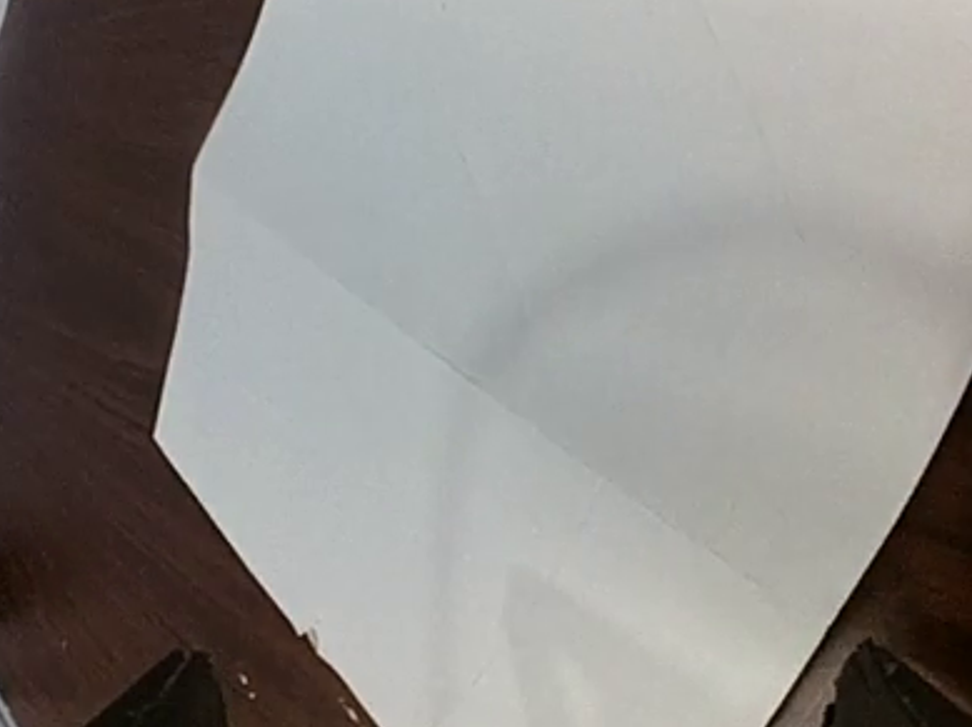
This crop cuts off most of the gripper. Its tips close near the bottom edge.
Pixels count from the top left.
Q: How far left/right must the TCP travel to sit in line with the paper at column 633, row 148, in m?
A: 0.017 right
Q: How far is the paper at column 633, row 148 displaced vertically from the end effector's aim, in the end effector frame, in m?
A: 0.049 up
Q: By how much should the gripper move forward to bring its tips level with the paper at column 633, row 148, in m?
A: 0.069
